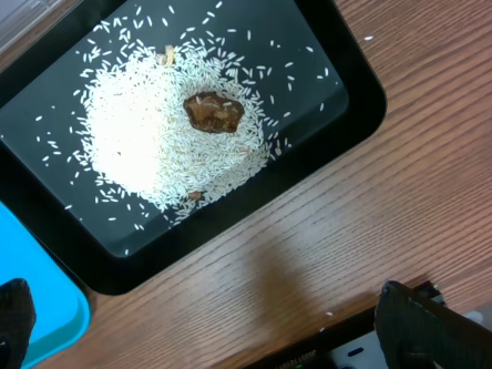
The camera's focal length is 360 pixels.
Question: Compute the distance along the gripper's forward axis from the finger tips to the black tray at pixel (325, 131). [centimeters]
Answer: 20.6cm.

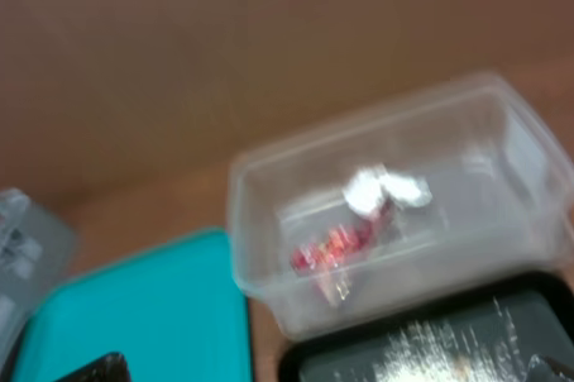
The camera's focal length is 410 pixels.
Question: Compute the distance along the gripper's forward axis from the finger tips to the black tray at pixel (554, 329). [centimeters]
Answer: 22.7cm.

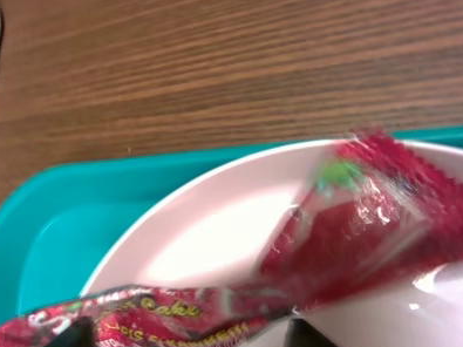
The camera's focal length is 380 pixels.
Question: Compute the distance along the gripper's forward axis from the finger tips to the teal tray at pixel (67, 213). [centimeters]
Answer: 8.0cm.

